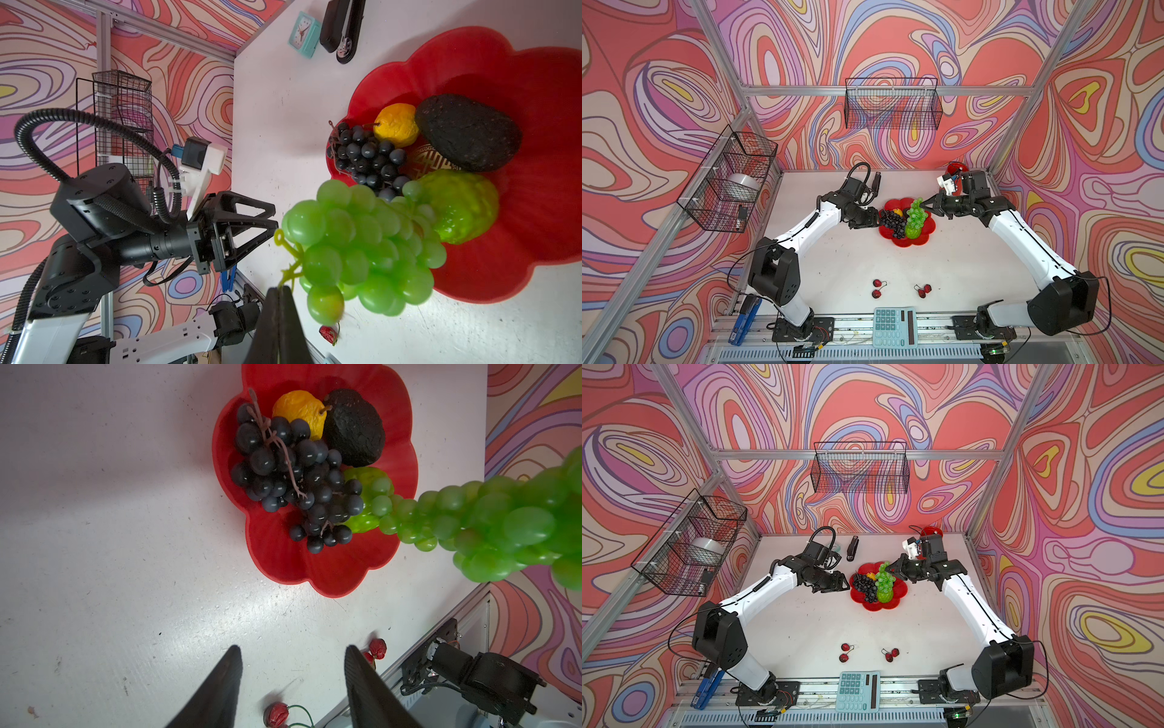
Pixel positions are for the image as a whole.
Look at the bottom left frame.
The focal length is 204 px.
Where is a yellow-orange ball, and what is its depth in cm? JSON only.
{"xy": [299, 411], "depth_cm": 17.5}
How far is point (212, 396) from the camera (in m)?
0.188
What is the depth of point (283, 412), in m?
0.180
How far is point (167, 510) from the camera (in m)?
0.182
